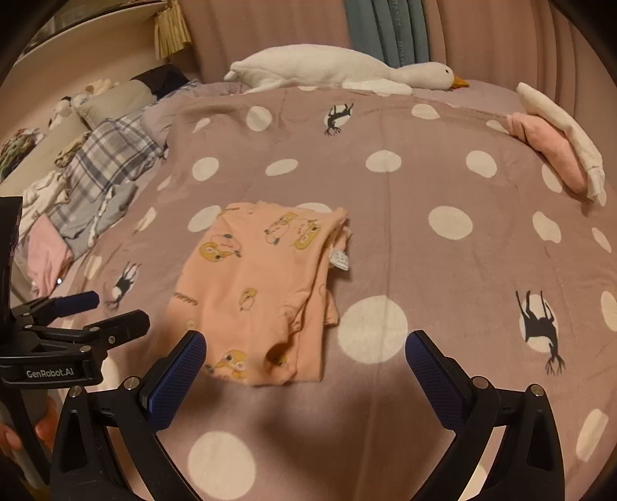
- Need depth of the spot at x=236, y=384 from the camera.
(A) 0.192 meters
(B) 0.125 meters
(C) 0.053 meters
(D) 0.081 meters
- A
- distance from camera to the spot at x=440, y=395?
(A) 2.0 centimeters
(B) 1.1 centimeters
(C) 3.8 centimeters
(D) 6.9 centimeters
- D
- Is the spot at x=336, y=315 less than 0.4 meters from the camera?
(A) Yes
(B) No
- A
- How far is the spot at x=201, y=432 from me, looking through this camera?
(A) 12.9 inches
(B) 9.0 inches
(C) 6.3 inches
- C
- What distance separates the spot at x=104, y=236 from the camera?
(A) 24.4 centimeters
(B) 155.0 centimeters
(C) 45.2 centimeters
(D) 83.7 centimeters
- C
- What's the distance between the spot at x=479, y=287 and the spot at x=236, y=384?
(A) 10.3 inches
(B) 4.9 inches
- A
